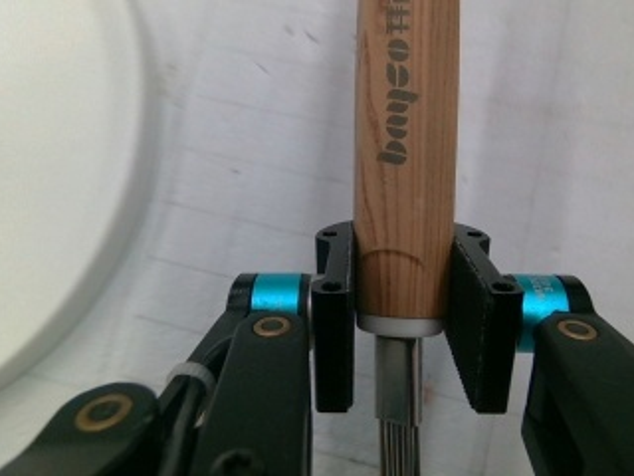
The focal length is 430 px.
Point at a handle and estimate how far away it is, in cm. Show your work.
Location: (407, 30)
Opposite edges: (357, 158), (454, 160)
Size in pixels = √((454 − 357)² + (160 − 158)²) = 97 px
Physical size ≈ 1.9 cm
Depth = focal length × physical size / size in pixels = 430 × 1.9 / 97 = 8.4 cm
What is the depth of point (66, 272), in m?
0.134
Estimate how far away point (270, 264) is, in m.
0.143
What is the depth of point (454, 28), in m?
0.086
